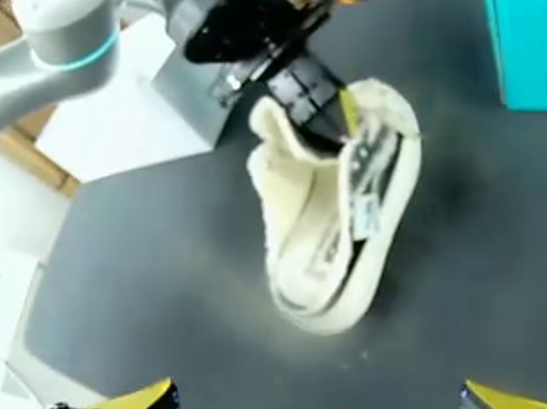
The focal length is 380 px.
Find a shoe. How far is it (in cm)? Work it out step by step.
Position in the image: (323, 230)
Edge pixels: (265, 222), (409, 196)
Size in the image = √((409 - 265)² + (222 - 196)²) = 146 px
Real size ≈ 12.9 cm
Distance from the camera = focal length × real size / size in the image = 380 × 12.9 / 146 = 33.6 cm
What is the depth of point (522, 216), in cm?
29.5
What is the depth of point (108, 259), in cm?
51.6
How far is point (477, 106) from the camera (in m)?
0.36
